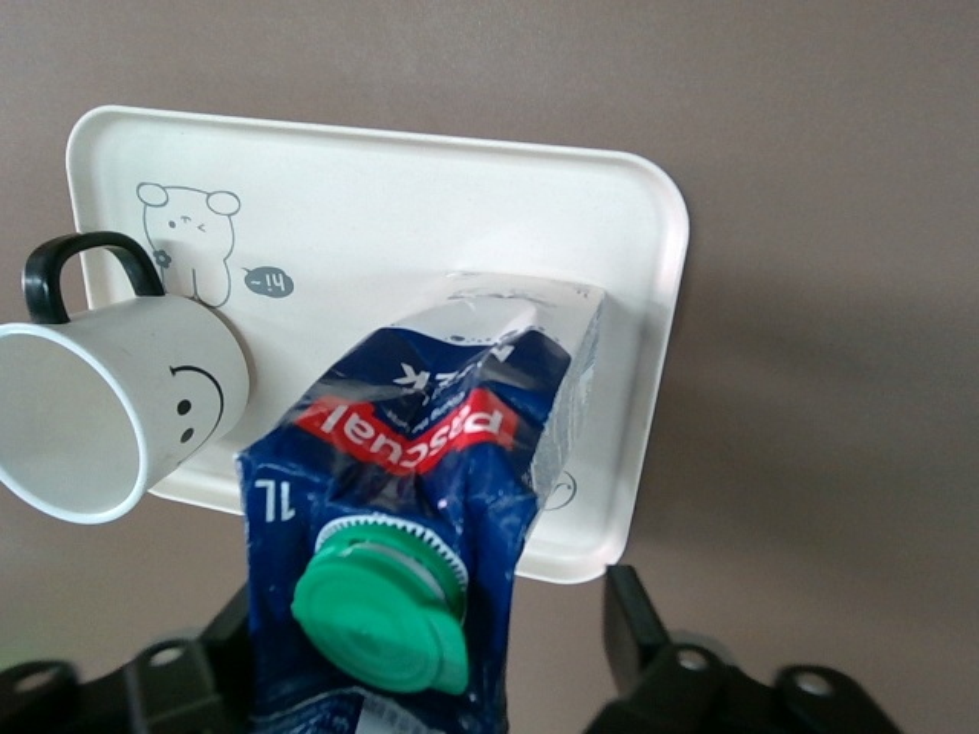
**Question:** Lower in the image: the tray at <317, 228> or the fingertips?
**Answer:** the fingertips

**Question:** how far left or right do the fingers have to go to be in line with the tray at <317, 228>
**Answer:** left by 7.5 cm

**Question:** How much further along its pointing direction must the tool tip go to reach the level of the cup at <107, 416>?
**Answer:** 14.3 cm

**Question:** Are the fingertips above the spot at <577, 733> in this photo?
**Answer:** yes

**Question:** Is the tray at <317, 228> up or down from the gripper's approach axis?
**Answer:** up

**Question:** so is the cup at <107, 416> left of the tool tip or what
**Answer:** yes

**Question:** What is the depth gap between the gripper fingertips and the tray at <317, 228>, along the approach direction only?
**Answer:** 14.3 cm

